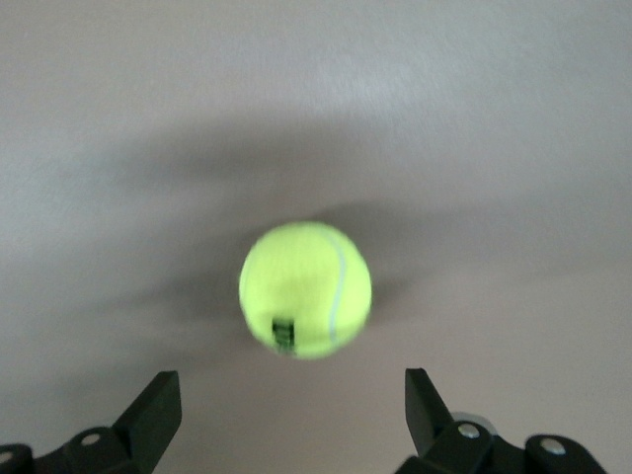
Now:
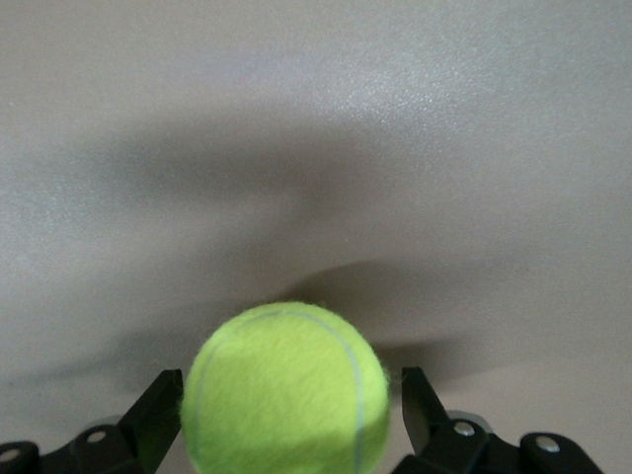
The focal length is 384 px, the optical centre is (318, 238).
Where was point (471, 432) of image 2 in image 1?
on the gripper
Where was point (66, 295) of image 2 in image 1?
[190, 216]
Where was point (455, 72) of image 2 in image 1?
[457, 70]
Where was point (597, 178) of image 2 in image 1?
[546, 141]
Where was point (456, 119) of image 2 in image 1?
[456, 101]
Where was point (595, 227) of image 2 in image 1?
[545, 174]
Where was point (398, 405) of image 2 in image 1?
[412, 297]
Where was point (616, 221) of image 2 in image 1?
[558, 170]
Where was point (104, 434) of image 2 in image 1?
on the gripper
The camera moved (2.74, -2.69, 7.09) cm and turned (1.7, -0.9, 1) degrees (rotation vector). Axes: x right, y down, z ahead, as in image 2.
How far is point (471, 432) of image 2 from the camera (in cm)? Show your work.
Same point in image 1: it moves with the camera, so can't triangulate
Depth ≈ 10.2 cm
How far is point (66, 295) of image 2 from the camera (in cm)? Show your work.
Same point in image 1: (190, 216)
Lens distortion: small
Corrected for the turn = (190, 216) rotated by (-1.7, 0.9, -1) degrees = (197, 230)
Shift in x = 197 - 66 = 131 px
Pixels from centre = 197 - 318 = -121 px
Depth = (focal length × move right - pixels from centre × move ahead) / shift = (384 × 2.74 - (-121) × 7.09) / 131 = (1052.16 - (-857.89)) / 131 = 1910.05 / 131 = 14.6 cm
